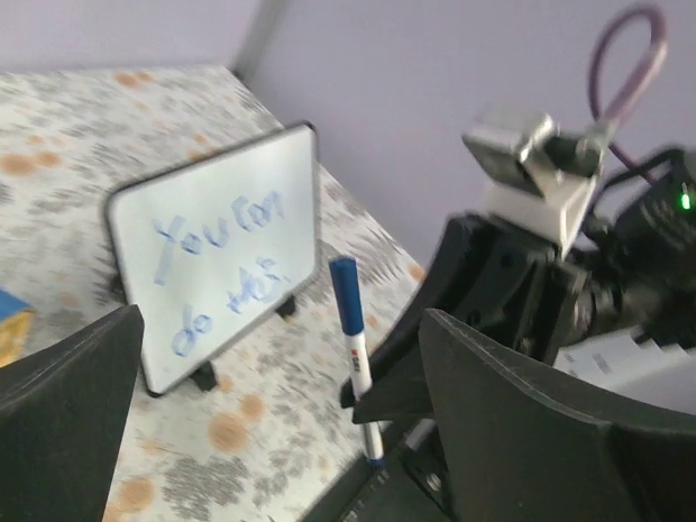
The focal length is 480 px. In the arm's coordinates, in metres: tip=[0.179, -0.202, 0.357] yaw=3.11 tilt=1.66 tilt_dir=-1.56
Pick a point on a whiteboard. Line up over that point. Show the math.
Whiteboard: at (262, 168)
Spot straight below the gripper: below the image
Offset right in the image ≈ 0.046 m
Offset up in the image ≈ 0.338 m
Image right, in the arm's axes = (cos(yaw), sin(yaw)) = (cos(3.11), sin(3.11)) = (-1.000, 0.032)
Image up, in the arm's axes = (-sin(yaw), cos(yaw)) = (-0.032, -1.000)
Move = offset right × image right + offset up × image up = 0.046 × (-1.000, 0.032) + 0.338 × (-0.032, -1.000) = (-0.057, -0.337) m
Target = tip + move = (0.179, -0.202) + (-0.057, -0.337) = (0.122, -0.539) m
Length of the move = √((-0.057)² + (-0.337)²) = 0.342 m
Lined up to begin with (within 0.02 m)? 0.342 ≥ 0.02, so no
